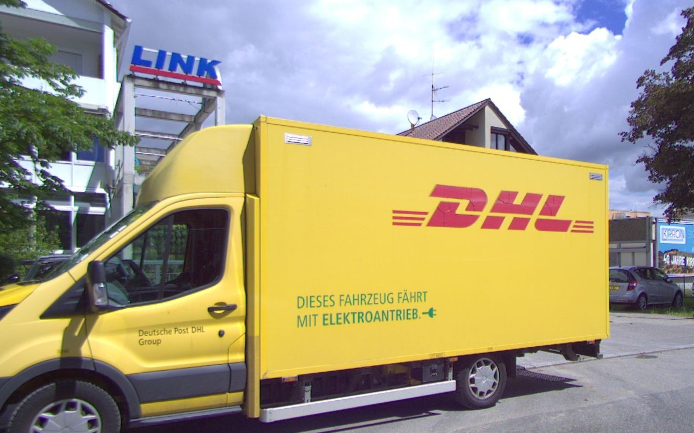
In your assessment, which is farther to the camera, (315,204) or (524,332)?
(524,332)

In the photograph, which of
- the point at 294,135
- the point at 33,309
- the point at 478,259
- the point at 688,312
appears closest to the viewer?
the point at 33,309

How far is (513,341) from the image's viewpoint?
565 centimetres

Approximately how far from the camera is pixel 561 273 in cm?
612

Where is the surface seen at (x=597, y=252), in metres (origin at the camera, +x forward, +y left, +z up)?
(6.40, -3.20, -0.43)

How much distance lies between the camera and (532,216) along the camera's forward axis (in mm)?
5932

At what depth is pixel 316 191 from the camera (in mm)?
4723

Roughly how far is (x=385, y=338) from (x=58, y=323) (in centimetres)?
266

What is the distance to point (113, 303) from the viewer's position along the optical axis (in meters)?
3.95

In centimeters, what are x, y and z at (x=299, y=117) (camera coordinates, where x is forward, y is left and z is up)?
(473, 41, 84)

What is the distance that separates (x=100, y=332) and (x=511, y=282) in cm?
409

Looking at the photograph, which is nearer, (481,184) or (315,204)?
(315,204)

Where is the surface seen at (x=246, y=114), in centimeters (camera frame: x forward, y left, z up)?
(456, 84, 83)

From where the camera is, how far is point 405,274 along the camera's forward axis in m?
5.09

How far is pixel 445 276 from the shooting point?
5.31 metres

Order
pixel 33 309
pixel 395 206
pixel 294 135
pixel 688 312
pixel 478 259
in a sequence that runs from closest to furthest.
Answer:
pixel 33 309, pixel 294 135, pixel 395 206, pixel 478 259, pixel 688 312

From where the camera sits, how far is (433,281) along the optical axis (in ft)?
17.2

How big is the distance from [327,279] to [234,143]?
4.58 ft

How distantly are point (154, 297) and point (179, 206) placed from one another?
0.73 metres

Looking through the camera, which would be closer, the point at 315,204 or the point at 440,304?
the point at 315,204

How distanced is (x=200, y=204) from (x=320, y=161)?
3.59 ft

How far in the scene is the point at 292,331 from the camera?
4.53m

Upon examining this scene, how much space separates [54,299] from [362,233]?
2497 millimetres
